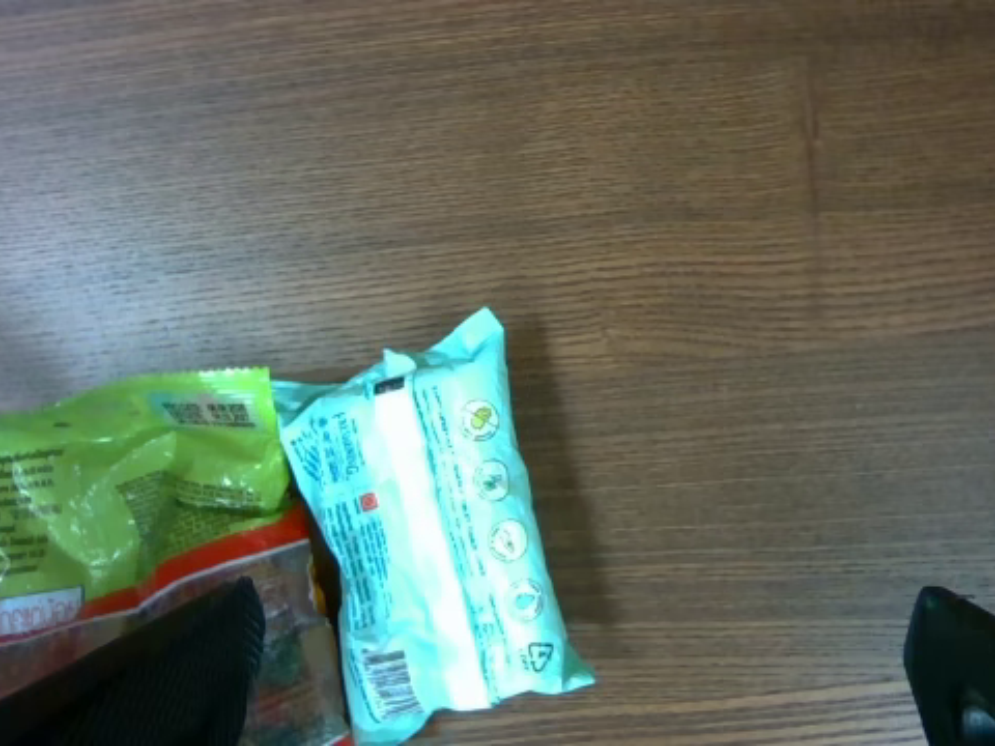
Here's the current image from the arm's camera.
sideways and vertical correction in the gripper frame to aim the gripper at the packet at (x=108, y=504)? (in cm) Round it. left by 16 cm, down by 6 cm
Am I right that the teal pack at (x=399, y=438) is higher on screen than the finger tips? yes
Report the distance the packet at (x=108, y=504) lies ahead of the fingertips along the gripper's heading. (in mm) 113 mm
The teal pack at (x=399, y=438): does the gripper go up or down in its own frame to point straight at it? down
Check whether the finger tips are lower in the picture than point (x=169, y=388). yes
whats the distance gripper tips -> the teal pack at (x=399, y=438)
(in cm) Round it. 13 cm
